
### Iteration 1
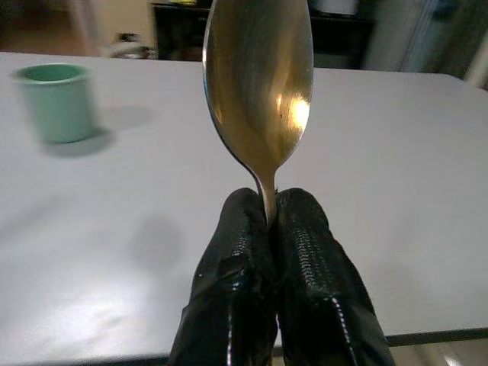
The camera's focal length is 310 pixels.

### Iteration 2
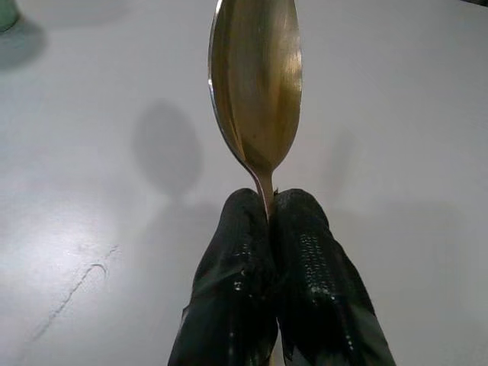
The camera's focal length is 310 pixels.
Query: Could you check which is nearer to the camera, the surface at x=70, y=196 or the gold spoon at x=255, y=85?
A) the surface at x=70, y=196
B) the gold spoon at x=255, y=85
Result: B) the gold spoon at x=255, y=85
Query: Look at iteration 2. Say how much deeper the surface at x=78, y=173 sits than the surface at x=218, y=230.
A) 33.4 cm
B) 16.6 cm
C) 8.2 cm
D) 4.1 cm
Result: C) 8.2 cm
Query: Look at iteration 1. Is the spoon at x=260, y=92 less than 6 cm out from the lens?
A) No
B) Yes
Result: A) No
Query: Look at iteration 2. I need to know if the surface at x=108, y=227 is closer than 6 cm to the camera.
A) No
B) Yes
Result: A) No
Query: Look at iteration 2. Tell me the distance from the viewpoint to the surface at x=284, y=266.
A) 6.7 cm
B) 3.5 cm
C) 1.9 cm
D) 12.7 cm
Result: A) 6.7 cm
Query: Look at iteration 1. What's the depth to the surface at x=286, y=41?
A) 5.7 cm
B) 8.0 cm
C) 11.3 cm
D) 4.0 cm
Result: C) 11.3 cm
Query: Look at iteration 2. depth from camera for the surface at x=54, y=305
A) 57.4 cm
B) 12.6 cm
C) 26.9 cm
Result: B) 12.6 cm
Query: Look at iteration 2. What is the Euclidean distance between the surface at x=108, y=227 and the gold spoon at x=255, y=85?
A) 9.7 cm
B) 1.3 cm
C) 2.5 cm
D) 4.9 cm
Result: A) 9.7 cm
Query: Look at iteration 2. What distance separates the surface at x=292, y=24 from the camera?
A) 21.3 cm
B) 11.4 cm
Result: B) 11.4 cm
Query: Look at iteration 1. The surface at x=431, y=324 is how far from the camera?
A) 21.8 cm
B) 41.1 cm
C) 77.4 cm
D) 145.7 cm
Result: A) 21.8 cm
